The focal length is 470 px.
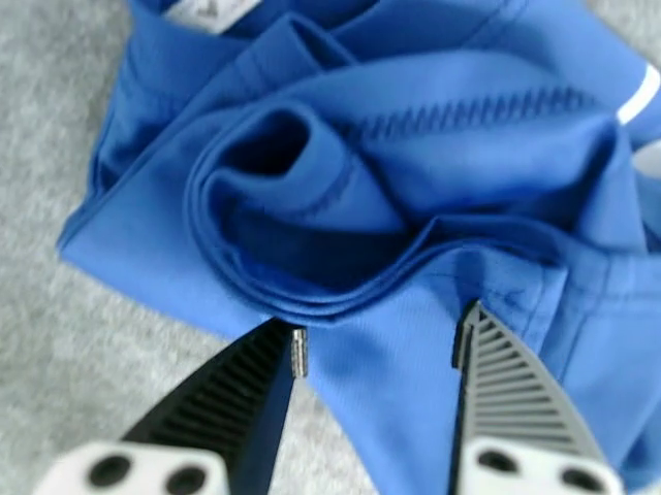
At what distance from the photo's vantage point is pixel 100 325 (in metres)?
0.161

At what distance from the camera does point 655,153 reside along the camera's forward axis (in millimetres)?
139

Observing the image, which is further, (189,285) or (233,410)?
(189,285)

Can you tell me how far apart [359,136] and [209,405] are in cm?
6.5

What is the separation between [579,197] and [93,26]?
0.136 meters

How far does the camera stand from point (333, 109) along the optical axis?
4.10 inches

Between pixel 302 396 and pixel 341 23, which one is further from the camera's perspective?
pixel 302 396

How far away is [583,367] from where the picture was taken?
0.413 ft

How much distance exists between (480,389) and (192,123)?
0.088 metres

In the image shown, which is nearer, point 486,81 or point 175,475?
point 175,475

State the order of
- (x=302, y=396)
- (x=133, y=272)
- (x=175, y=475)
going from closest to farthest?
(x=175, y=475)
(x=133, y=272)
(x=302, y=396)

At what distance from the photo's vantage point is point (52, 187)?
0.145m

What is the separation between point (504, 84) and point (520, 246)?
0.131 ft

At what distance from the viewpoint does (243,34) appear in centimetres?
10.8

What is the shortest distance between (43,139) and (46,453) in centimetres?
12.0

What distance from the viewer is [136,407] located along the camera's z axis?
0.172m

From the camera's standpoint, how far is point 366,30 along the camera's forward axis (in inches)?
4.35

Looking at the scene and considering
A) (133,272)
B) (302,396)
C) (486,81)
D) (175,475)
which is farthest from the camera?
(302,396)

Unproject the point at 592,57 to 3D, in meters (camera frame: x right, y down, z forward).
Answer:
(0.067, -0.049, 0.119)

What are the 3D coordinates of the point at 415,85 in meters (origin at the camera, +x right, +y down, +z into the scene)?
(0.018, -0.035, 0.101)

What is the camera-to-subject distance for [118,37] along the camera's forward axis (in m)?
0.131

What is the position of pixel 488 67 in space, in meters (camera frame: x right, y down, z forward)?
(0.034, -0.039, 0.101)

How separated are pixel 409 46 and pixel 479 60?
0.020 m
